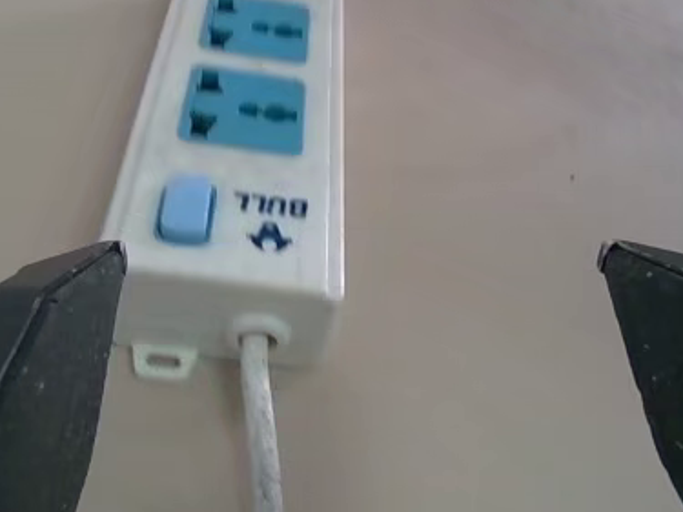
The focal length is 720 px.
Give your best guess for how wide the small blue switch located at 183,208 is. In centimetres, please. 1.2 centimetres
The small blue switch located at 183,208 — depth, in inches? 6.4 inches
